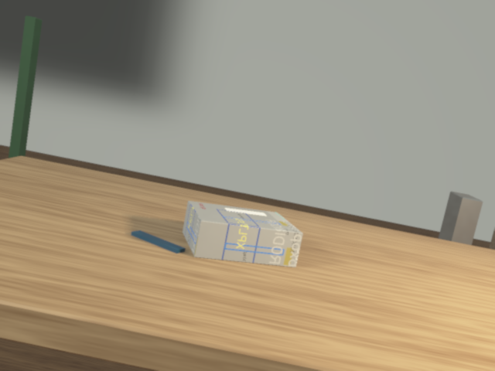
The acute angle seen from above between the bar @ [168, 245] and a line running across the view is 33 degrees.
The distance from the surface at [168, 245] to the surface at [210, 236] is 50 mm.
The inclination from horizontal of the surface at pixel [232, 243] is 90 degrees.
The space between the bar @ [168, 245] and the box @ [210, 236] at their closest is 8 mm.
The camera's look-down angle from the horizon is 9 degrees.
